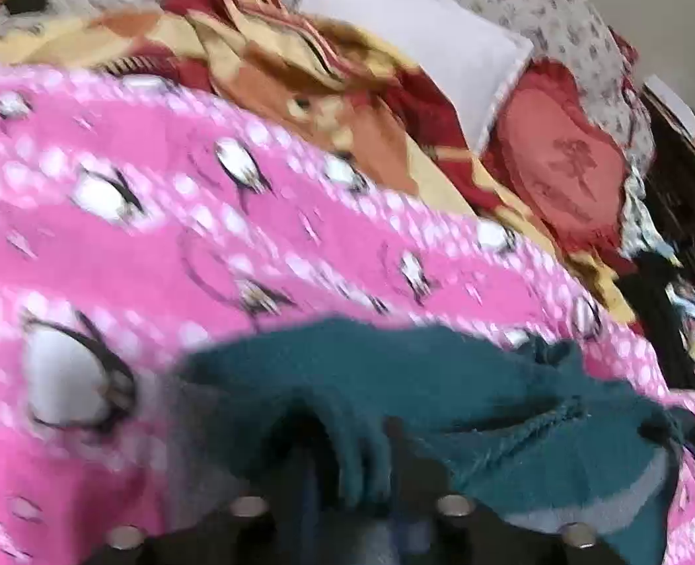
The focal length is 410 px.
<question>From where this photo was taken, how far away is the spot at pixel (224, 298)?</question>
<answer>6.6 in.</answer>
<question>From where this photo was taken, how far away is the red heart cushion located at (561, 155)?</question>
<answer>26.1 in.</answer>
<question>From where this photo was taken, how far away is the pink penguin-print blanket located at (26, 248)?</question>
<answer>5.3 in.</answer>
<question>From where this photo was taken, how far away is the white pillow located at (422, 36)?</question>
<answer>20.9 in.</answer>
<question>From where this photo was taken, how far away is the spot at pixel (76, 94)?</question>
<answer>9.2 in.</answer>
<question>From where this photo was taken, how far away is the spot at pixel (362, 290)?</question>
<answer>12.4 in.</answer>
